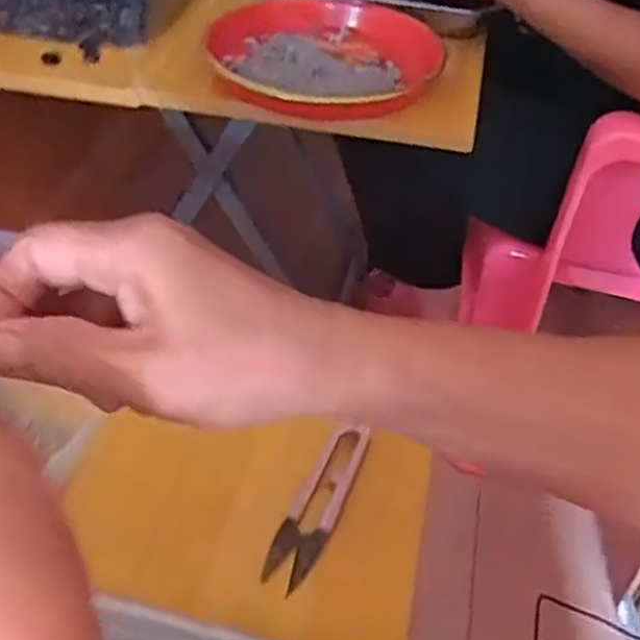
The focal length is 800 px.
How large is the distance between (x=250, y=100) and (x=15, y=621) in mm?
575

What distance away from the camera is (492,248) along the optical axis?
899 mm

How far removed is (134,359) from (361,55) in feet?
2.001

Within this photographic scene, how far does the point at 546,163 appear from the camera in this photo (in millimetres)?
774

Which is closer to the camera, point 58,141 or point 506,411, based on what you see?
point 506,411

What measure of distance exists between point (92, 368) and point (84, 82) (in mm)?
549

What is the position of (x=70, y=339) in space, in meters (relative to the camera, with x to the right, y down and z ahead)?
(-0.080, 0.006, 0.260)

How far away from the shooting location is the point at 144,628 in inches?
13.61

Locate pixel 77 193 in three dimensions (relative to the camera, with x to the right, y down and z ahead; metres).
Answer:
(-0.317, -0.166, 1.060)

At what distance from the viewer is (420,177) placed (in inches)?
33.57

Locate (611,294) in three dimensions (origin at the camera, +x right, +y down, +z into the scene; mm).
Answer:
(323, -28, 874)

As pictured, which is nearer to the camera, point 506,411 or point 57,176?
point 506,411

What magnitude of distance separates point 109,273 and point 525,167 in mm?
606

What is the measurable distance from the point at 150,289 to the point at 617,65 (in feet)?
1.931

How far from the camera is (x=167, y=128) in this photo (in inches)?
38.04

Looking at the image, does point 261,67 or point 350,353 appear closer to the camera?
point 350,353

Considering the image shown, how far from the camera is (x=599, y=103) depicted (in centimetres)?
72.4

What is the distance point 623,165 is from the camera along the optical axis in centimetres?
70.2

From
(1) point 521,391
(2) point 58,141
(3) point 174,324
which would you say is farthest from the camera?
(2) point 58,141

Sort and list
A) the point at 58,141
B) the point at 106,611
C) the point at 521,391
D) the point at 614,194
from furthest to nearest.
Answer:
the point at 58,141, the point at 614,194, the point at 106,611, the point at 521,391

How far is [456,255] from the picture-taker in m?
0.934

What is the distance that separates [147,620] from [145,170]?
0.761 meters

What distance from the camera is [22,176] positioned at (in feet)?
3.404
